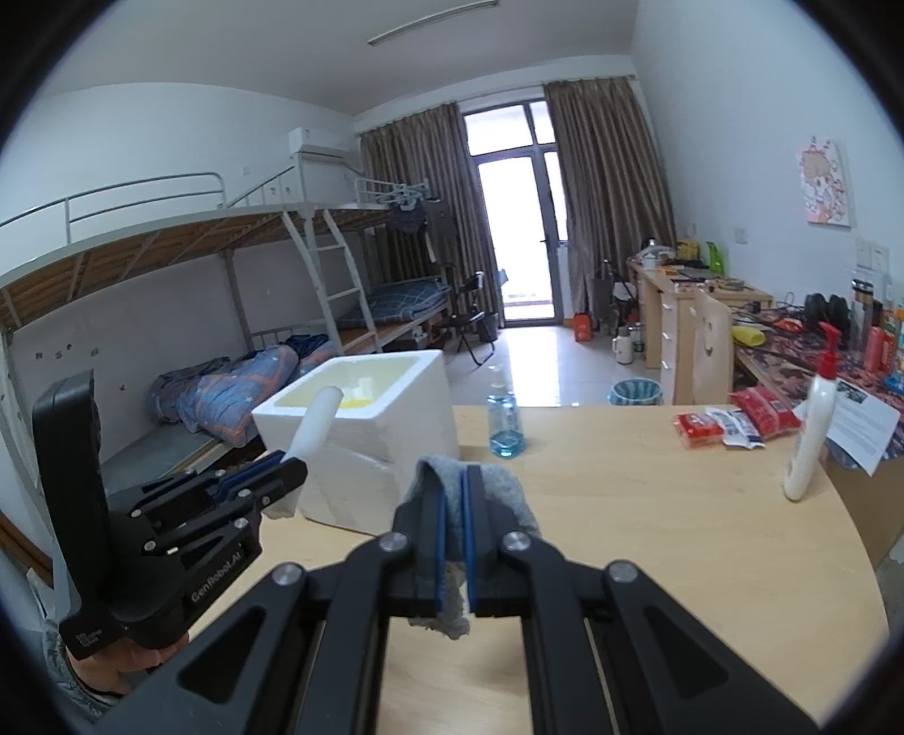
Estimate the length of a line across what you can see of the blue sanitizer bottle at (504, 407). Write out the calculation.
Physical span ≈ 12.1 cm
Endpoints: (502, 369), (508, 458)
Span in the image = √((508 − 502)² + (458 − 369)²) = 89 px
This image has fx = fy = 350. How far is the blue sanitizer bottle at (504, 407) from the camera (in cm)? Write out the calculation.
Depth = focal length × physical span / span in the image = 350 × 12.1 / 89 = 47.6 cm
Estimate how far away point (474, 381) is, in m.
2.636
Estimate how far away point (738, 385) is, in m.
0.687
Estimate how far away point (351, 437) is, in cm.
29.9
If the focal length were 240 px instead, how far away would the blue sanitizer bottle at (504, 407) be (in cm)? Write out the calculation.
Depth = focal length × physical span / span in the image = 240 × 12.1 / 89 = 32.6 cm
